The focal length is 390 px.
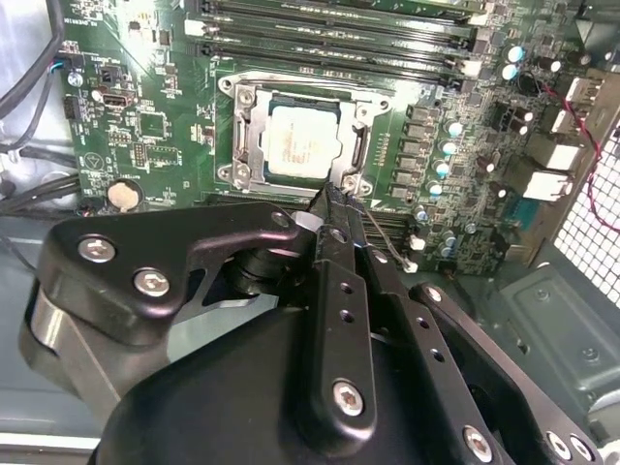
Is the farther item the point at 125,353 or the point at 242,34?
the point at 242,34

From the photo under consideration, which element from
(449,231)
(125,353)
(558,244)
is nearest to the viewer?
(125,353)

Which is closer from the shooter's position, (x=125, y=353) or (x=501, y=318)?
(x=125, y=353)

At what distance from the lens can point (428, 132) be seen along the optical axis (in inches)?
9.41

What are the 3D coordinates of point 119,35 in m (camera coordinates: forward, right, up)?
(0.210, -0.104, 0.108)

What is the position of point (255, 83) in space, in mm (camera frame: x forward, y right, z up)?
(221, -30, 85)

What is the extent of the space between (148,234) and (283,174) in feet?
0.571

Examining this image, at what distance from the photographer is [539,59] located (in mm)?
218

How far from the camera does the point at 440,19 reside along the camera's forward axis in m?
0.204

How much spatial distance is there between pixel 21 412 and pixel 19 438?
0.012 meters

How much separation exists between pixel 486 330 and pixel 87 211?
0.270m

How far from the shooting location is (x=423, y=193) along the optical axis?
0.261 m

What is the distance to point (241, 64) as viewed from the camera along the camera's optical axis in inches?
8.58

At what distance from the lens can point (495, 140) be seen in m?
0.243

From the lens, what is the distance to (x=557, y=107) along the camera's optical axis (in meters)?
0.221

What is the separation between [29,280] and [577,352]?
1.026 ft

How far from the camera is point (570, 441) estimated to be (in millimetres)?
79

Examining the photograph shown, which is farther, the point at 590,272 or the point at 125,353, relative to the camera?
the point at 590,272

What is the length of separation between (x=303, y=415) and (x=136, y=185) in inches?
9.16

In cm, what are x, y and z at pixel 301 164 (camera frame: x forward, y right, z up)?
(24.1, -0.4, 4.2)

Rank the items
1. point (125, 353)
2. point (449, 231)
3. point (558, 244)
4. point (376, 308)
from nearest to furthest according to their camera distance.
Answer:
point (125, 353), point (376, 308), point (558, 244), point (449, 231)

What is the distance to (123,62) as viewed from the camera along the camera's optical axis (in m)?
0.217

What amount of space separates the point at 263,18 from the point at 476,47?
11.3cm
